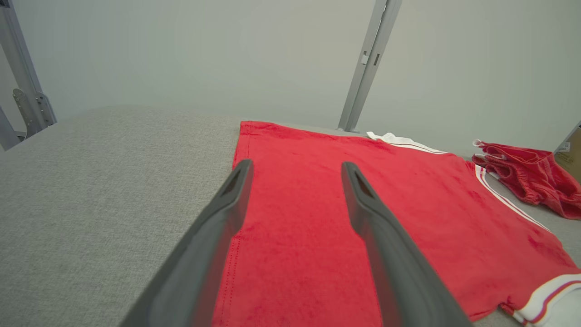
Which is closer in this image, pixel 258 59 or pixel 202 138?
pixel 202 138

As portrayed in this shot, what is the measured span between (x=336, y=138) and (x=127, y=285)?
0.344 metres

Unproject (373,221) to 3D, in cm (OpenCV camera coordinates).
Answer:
(2.9, 2.3, 7.8)

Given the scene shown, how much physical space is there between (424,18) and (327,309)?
28.86 inches

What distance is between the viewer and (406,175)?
33.3 centimetres

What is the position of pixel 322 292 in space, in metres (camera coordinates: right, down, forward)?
(0.026, 0.109, 0.176)

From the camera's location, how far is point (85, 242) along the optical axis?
17.7cm

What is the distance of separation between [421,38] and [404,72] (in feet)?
0.322

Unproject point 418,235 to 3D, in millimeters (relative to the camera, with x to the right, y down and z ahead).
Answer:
(139, 86, 238)

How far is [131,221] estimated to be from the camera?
20.0 centimetres

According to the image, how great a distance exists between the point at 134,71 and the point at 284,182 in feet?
1.933

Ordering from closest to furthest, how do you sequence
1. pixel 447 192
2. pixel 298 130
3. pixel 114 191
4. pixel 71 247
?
1. pixel 71 247
2. pixel 114 191
3. pixel 447 192
4. pixel 298 130

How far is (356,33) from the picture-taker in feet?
1.968

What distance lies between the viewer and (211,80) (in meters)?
0.632

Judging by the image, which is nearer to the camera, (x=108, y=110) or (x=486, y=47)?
(x=108, y=110)

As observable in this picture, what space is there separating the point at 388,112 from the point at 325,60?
279mm

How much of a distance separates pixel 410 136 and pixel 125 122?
81.8cm

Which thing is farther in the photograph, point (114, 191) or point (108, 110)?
point (108, 110)

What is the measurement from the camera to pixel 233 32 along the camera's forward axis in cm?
57.0

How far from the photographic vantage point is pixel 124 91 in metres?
0.620

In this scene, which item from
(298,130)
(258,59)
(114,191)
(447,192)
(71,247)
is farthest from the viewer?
(258,59)

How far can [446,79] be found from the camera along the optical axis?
680 mm

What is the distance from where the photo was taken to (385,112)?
2.403 ft
